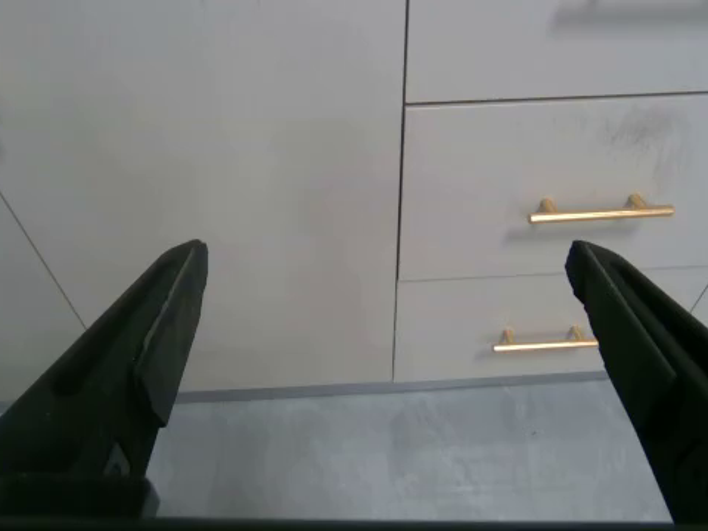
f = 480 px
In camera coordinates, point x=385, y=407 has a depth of 78.8 centimetres.
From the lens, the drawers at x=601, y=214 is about 53.0 centimetres away.
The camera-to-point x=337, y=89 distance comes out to 46.2 centimetres.
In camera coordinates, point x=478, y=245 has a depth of 59.5 centimetres.
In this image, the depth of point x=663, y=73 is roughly 43.7 centimetres.
